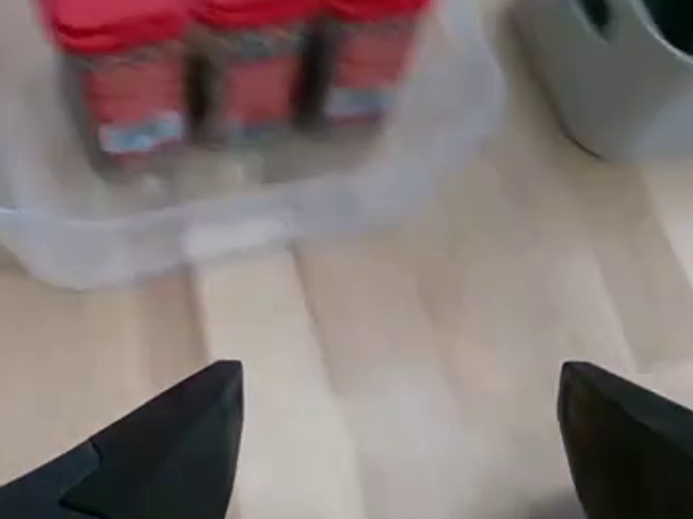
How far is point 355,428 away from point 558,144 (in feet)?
0.617

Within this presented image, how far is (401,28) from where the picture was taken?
260 mm

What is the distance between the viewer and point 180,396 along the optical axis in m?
0.088

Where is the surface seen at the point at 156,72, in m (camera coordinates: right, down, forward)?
(-0.070, -0.069, 0.238)

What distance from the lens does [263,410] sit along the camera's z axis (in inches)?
10.13

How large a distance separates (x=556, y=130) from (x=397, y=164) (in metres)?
0.094

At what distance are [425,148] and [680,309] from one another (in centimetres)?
14.7

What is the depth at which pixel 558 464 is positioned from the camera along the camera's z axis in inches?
10.60

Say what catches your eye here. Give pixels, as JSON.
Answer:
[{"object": "clear plastic tray", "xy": [198, 211]}]

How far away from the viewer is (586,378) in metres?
0.096

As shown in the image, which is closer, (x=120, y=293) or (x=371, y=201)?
(x=120, y=293)

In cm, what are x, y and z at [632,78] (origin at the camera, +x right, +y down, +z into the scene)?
(12.9, -8.2, 29.3)

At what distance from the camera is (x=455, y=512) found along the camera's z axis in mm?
253

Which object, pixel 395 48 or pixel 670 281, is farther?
pixel 670 281

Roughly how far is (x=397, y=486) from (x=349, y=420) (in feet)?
0.104

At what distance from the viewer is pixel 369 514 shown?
0.247m

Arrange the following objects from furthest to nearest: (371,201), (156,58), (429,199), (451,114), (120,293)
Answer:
(451,114) > (429,199) > (371,201) > (120,293) > (156,58)

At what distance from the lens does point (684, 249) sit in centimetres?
32.8
